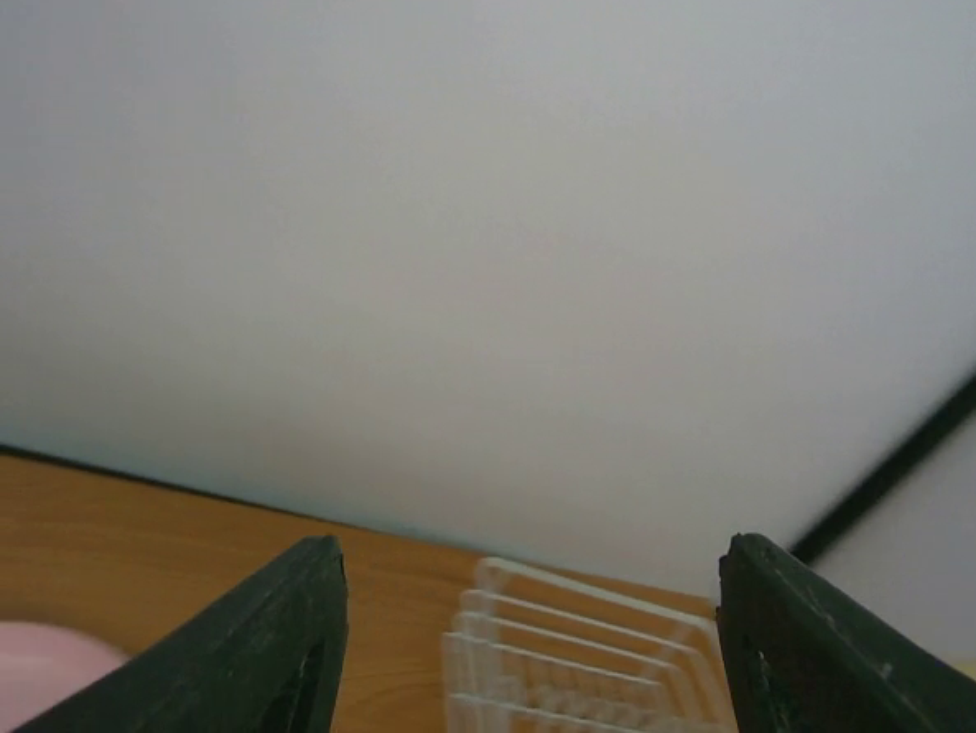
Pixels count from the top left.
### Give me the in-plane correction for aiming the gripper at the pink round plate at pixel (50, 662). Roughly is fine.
left 29 centimetres, then down 27 centimetres

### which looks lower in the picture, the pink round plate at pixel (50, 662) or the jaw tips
the pink round plate at pixel (50, 662)

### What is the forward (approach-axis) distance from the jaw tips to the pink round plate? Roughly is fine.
approx. 20 centimetres

